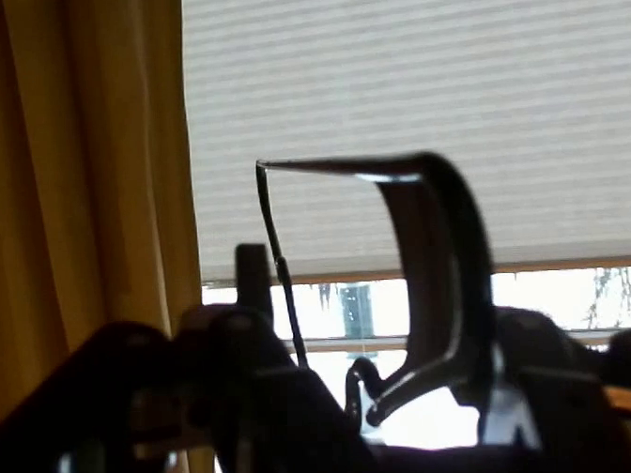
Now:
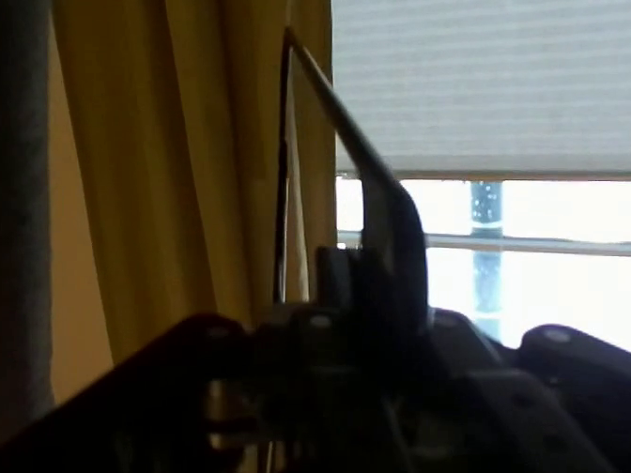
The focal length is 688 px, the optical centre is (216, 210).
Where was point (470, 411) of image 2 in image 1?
on the gripper
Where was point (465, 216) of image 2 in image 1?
[337, 318]
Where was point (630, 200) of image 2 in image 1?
hidden
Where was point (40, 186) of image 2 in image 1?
out of view
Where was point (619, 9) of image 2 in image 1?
[438, 122]
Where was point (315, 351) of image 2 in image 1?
on the gripper
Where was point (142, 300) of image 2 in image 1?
hidden
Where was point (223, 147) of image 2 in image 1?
[88, 262]
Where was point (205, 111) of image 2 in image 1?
[68, 225]
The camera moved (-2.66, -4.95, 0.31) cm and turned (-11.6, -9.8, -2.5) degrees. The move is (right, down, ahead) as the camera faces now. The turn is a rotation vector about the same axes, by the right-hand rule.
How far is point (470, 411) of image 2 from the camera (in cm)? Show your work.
In image 1: it moves with the camera, so can't triangulate
Depth by eye ~ 9.8 cm
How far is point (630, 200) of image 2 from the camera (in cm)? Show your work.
In image 1: hidden, so can't triangulate
Depth by eye ~ 114.6 cm
